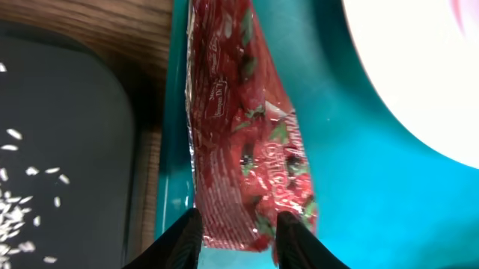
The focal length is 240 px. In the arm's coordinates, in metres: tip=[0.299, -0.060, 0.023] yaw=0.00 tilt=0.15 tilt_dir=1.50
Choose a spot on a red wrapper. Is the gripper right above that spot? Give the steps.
Red wrapper: at (250, 161)
Going straight down, the gripper lands at: (237, 210)
Error right in the image ≈ 0.005 m
Error up in the image ≈ 0.020 m
Image right, in the arm's axes = (cos(yaw), sin(yaw)) = (cos(0.00), sin(0.00)) = (1.000, 0.000)
Image up, in the arm's axes = (-sin(yaw), cos(yaw)) = (0.000, 1.000)
Move = error right · image right + error up · image up = 0.005 · (1.000, 0.000) + 0.020 · (0.000, 1.000) = (0.005, 0.020) m
Target = tip + move = (0.299, -0.060) + (0.005, 0.020) = (0.304, -0.040) m
Length of the move = √(0.005² + 0.020²) = 0.021 m
Lined up (within 0.02 m)? 0.021 ≥ 0.02, so no
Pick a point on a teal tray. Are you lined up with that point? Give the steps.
Teal tray: at (398, 197)
Going straight down, the gripper lands at: (237, 210)
Error right in the image ≈ 0.083 m
Error up in the image ≈ -0.007 m (measured in the arm's xy plane; from this camera angle, the point appears above the landing spot)
Image right, in the arm's axes = (cos(yaw), sin(yaw)) = (cos(0.00), sin(0.00)) = (1.000, 0.000)
Image up, in the arm's axes = (-sin(yaw), cos(yaw)) = (0.000, 1.000)
Move = error right · image right + error up · image up = 0.083 · (1.000, 0.000) + (-0.007) · (0.000, 1.000) = (0.083, -0.007) m
Target = tip + move = (0.299, -0.060) + (0.083, -0.007) = (0.382, -0.067) m
Length of the move = √(0.083² + (-0.007)²) = 0.083 m
Lined up (within 0.02 m)? 0.083 ≥ 0.02, so no
